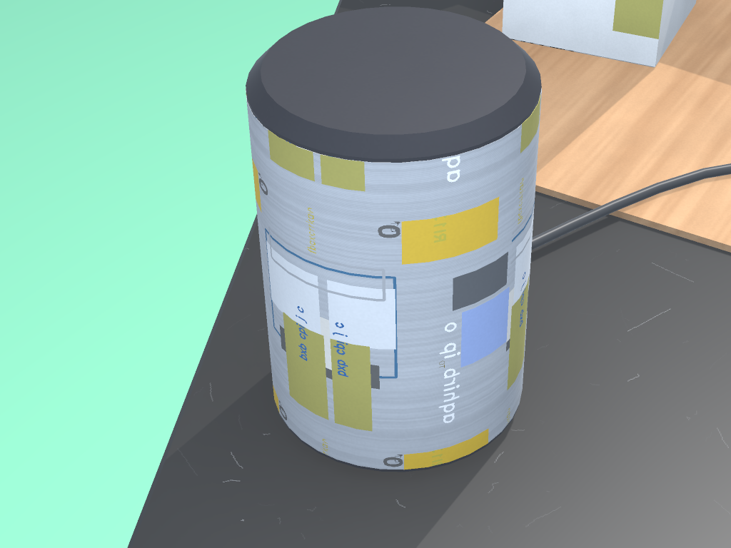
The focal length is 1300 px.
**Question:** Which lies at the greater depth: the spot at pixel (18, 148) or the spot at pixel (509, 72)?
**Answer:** spot at pixel (18, 148)

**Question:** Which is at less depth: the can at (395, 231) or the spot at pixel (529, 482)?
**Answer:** can at (395, 231)

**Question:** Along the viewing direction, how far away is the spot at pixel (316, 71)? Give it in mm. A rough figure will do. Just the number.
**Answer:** 322

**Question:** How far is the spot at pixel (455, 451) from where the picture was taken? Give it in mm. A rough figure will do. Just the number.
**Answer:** 359

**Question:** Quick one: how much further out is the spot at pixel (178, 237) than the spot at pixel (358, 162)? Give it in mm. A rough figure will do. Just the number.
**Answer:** 1189

